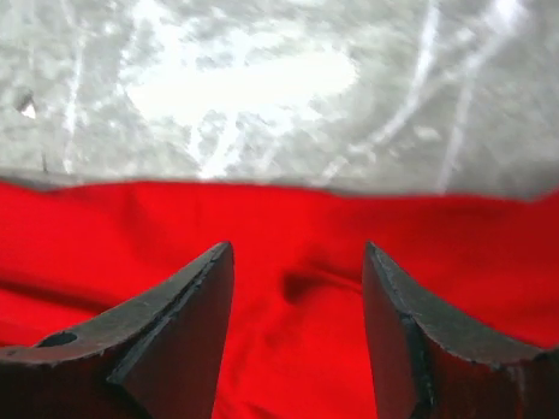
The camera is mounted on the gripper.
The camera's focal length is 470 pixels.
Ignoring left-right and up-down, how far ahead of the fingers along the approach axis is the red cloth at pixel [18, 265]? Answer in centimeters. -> ~5.7 cm
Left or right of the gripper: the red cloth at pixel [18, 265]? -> Left
